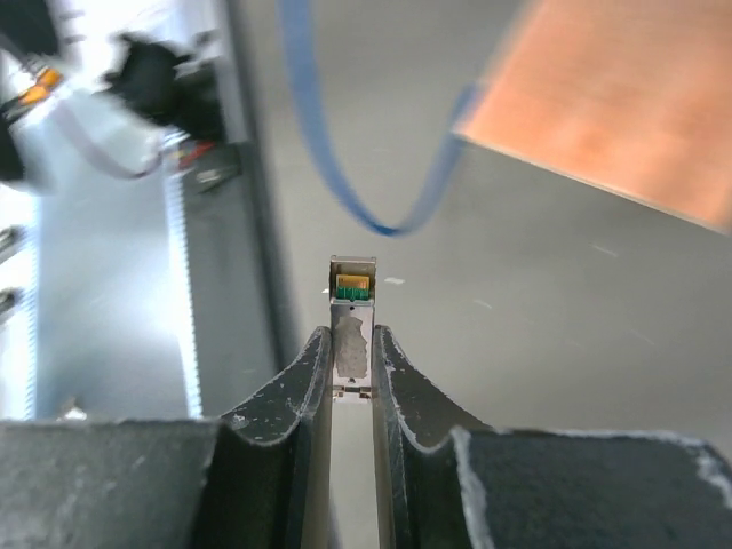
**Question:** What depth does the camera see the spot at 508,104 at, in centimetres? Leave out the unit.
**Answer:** 40.3

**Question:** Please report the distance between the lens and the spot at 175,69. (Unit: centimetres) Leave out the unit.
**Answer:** 50.6

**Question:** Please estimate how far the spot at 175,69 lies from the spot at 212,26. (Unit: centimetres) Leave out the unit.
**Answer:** 18.8

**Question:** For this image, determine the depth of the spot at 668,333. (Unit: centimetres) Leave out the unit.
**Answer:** 32.2

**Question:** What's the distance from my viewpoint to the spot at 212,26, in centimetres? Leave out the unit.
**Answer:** 64.5

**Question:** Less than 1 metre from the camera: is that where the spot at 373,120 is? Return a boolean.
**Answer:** True

